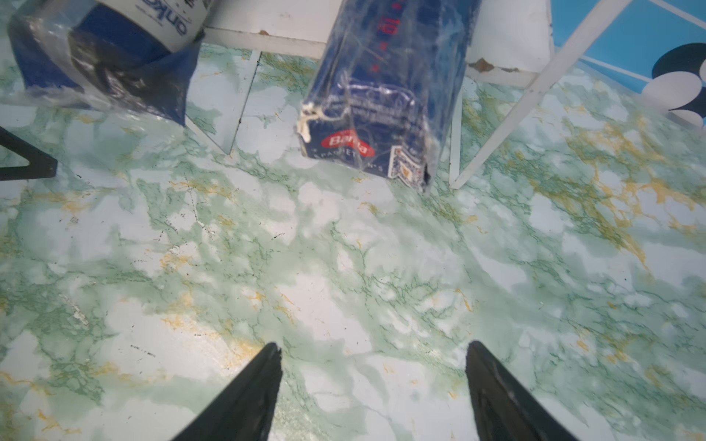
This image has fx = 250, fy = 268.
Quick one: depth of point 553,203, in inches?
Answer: Looks like 11.7 inches.
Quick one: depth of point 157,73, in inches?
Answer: Looks like 4.5 inches.
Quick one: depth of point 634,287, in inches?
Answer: Looks like 10.8 inches.
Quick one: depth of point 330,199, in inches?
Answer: Looks like 11.4 inches.
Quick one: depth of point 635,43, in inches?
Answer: Looks like 13.1 inches.
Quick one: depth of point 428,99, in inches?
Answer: Looks like 3.4 inches.
